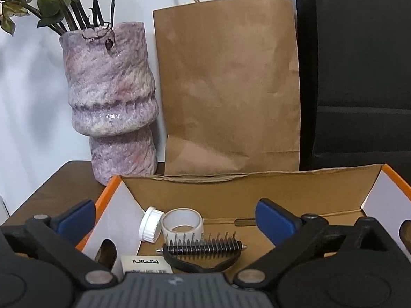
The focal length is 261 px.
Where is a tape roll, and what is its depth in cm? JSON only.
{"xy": [182, 219], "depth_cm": 28.4}
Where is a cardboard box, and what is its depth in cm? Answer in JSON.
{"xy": [247, 184], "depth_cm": 27.6}
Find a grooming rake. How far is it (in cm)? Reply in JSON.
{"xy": [202, 250], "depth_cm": 23.6}
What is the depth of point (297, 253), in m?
0.068
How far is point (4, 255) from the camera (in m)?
0.058
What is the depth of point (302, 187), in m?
0.268
